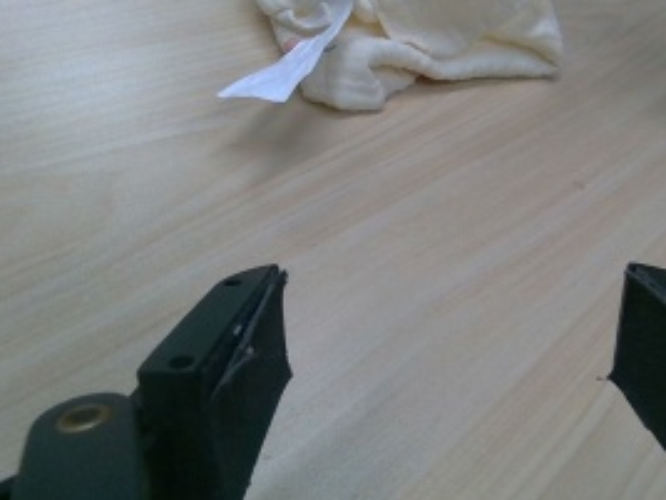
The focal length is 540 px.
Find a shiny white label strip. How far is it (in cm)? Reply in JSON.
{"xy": [269, 85], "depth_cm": 21.2}
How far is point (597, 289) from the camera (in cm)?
21.7
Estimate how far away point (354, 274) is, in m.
0.191
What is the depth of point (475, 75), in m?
0.288
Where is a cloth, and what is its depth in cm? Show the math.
Position in the image: (446, 23)
Edge pixels: (277, 38), (560, 38)
Span in the image = 560 - 277 = 283 px
Real span ~ 15.4 cm
Distance = focal length * real span / span in the image = 540 * 15.4 / 283 = 29.4 cm
